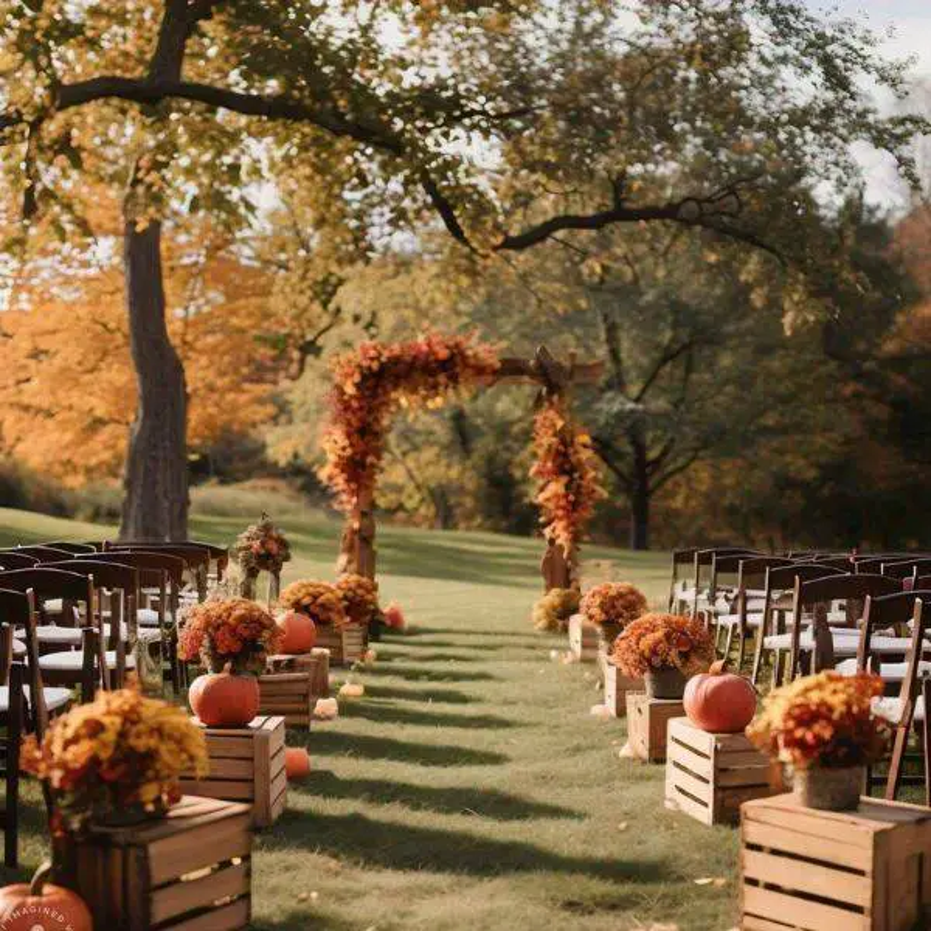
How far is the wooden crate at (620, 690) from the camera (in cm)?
974.2
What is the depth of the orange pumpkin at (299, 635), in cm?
1027.3
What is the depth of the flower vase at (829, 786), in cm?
477.7
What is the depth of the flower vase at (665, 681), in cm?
801.6
